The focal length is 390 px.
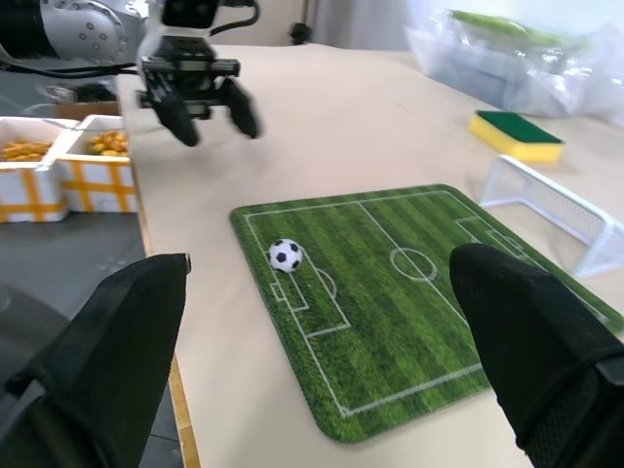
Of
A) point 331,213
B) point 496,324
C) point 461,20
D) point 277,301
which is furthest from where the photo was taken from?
point 461,20

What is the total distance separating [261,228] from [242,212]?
0.03m

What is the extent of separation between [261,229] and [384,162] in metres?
0.19

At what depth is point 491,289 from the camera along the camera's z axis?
80 mm

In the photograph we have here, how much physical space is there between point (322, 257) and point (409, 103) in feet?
1.44

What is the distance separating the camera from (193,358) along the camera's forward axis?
199mm

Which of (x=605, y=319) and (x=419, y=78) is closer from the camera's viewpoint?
(x=605, y=319)

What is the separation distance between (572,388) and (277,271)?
20.7 centimetres

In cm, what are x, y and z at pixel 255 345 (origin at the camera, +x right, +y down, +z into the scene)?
(-2.8, 6.2, 21.0)

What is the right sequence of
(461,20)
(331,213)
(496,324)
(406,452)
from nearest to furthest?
(496,324) < (406,452) < (331,213) < (461,20)

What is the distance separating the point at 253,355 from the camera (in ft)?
0.67

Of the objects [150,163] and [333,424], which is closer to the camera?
[333,424]

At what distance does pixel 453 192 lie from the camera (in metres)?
0.38

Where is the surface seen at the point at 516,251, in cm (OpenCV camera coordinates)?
(17.3, 1.5, 31.3)

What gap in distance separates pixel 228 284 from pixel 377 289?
9.9cm

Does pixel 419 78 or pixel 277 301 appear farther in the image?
pixel 419 78

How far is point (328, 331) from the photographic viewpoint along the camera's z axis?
8.78 inches

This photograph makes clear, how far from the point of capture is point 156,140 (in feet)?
1.30

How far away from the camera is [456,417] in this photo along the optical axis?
18.9cm

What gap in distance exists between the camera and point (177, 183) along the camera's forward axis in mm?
335

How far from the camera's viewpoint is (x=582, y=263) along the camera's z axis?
0.945 feet

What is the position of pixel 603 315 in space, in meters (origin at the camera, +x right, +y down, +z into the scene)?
(0.205, 0.057, 0.261)

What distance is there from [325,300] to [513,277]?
0.17 meters
